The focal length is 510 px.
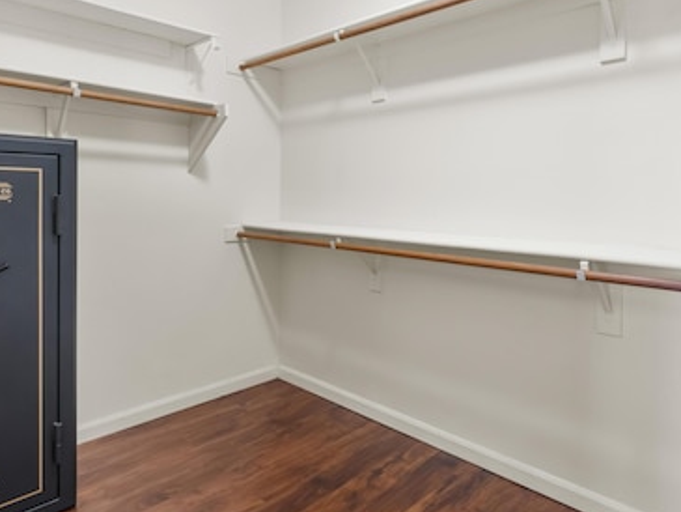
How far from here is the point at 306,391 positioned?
3.19 m

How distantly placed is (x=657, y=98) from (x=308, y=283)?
210cm

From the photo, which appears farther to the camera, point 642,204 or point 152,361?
point 152,361

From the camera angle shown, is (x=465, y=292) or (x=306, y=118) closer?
(x=465, y=292)

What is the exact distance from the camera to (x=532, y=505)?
6.75 feet

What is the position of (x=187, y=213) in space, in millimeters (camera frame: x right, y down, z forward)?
(-839, -247, 2832)

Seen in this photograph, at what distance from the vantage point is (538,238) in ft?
6.65

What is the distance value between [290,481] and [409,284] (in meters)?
1.02

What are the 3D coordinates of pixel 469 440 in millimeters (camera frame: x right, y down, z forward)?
(594, 823, 2389)

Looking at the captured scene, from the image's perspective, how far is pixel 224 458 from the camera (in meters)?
2.43

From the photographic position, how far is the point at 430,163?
7.88 ft

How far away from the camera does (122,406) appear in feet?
8.90

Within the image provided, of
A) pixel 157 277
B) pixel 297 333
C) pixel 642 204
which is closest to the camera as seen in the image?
pixel 642 204

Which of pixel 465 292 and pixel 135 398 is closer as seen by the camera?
pixel 465 292

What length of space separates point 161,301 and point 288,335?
0.86 m

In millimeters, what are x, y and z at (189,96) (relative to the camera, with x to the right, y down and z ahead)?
(-829, -891, 2752)

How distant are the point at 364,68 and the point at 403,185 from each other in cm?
69

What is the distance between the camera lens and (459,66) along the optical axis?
7.29 ft

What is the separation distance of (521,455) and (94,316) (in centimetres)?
206

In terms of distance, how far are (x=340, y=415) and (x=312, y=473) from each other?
57 centimetres

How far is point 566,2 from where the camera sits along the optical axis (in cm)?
183

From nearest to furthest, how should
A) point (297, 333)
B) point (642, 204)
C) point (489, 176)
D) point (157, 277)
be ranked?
point (642, 204) < point (489, 176) < point (157, 277) < point (297, 333)

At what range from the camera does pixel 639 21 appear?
1.67 meters
